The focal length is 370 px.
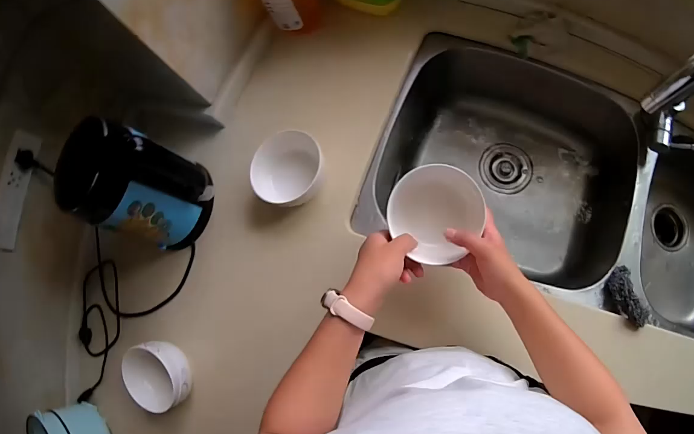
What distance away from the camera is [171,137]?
0.747 metres

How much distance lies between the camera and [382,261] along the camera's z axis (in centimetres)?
39.1

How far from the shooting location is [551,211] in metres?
0.659

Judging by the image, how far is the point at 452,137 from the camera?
0.736 meters

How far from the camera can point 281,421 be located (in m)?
0.327

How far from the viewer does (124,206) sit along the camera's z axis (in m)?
0.442

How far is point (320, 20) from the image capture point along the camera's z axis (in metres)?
0.630

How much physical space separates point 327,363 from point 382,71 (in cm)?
47.3

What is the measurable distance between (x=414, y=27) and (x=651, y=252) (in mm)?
685

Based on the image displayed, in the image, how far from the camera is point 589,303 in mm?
458

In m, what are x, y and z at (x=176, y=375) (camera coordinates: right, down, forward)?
(-0.286, 0.231, 0.505)

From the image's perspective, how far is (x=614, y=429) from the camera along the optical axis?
25.2 cm

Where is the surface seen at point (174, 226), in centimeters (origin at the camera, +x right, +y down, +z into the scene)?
(-28.2, 0.7, 55.0)

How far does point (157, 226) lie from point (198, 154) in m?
0.240

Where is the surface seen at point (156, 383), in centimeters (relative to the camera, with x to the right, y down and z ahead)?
(-32.4, 24.4, 49.4)
